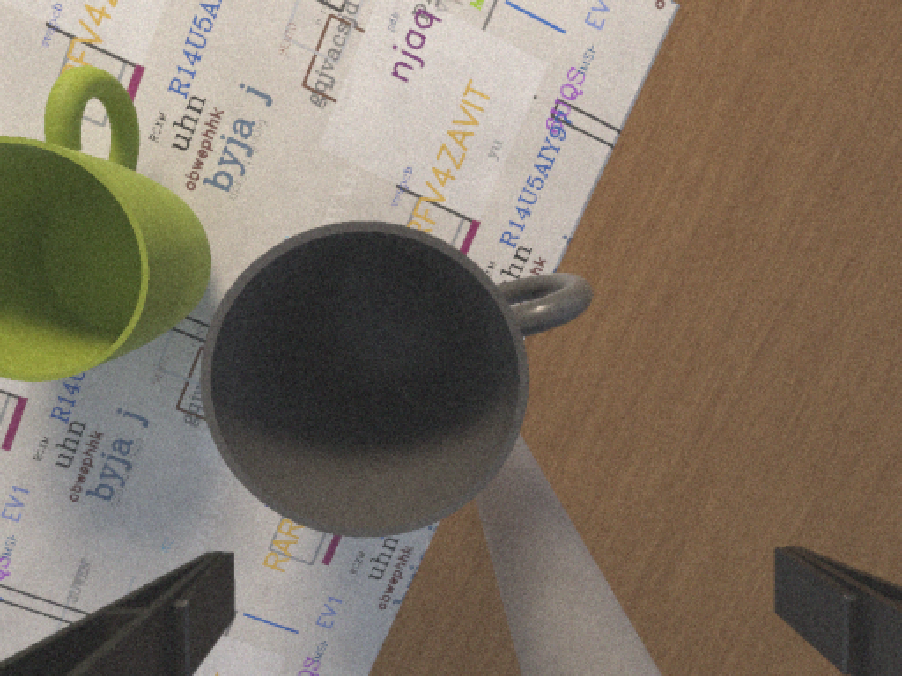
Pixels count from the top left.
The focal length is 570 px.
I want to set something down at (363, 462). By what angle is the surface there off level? 87 deg.
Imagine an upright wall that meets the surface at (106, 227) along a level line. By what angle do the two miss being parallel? 90 deg.
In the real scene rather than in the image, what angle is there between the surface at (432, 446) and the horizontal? 87 deg.
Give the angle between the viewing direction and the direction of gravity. 10 deg.
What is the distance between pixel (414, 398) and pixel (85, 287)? 14.9 centimeters.
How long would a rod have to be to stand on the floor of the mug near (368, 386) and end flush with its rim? 11.0 centimeters.
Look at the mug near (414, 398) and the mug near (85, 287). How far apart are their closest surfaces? 3.4 centimeters.
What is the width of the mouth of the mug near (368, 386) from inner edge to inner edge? 8.0 centimeters.
